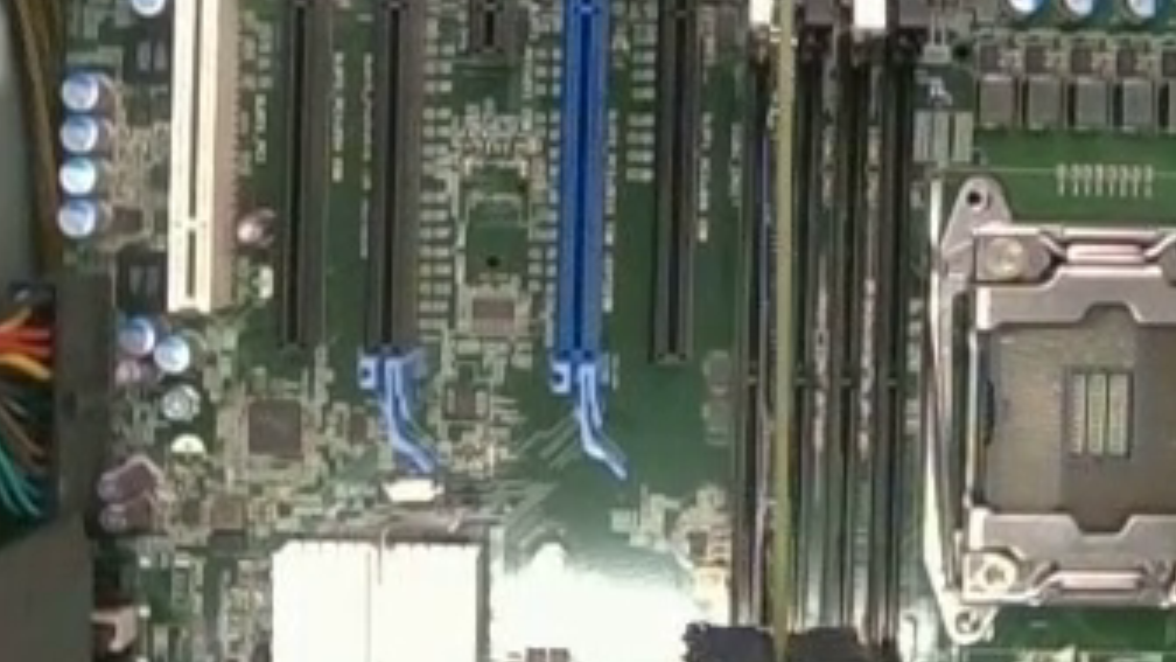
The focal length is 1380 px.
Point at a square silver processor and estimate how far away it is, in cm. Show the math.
Location: (1100, 422)
Endpoints: (1104, 602), (1109, 228)
Span in the image = √((1109 − 1104)² + (602 − 228)²) = 374 px
Physical span ≈ 8.3 cm
Depth = focal length × physical span / span in the image = 1380 × 8.3 / 374 = 30.6 cm
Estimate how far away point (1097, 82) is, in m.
0.304
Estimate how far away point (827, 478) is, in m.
0.305
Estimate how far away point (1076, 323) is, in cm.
30.4
